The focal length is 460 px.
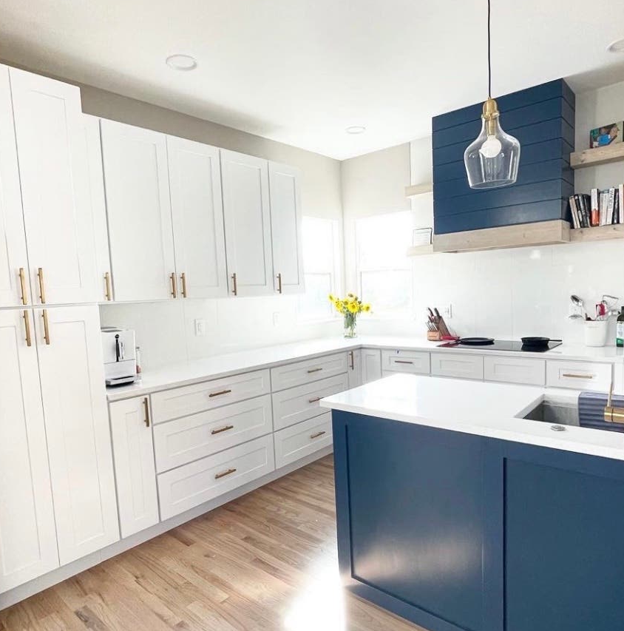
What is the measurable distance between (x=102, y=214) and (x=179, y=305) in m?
0.95

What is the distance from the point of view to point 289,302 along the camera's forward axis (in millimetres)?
4257

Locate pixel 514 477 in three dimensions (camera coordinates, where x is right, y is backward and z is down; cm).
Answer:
(66, -146, 53)

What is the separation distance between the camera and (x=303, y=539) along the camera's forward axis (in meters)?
2.49

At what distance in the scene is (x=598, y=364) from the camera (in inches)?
114

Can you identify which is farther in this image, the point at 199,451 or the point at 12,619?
the point at 199,451

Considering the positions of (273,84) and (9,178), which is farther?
(273,84)

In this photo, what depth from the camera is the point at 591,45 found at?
2641 mm

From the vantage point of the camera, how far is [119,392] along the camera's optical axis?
2365 mm

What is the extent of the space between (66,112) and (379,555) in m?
2.46

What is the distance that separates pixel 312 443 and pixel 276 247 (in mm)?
1541

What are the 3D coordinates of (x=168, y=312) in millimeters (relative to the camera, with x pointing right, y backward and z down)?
(-1005, -3194, -13)

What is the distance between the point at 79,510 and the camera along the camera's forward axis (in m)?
2.18

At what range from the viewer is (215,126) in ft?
11.8

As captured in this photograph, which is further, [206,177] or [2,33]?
[206,177]

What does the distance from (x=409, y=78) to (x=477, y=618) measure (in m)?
2.90

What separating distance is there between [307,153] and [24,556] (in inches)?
150

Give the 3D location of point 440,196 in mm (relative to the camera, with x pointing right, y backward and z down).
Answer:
(1019, -3697, -935)

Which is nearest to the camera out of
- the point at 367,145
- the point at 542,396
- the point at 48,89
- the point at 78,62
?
the point at 542,396

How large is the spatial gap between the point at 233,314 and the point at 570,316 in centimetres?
258

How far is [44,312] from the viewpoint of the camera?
2.10 meters

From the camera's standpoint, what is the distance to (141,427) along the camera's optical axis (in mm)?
2435

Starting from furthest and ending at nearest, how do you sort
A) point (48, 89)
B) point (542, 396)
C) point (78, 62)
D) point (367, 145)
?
point (367, 145), point (78, 62), point (48, 89), point (542, 396)
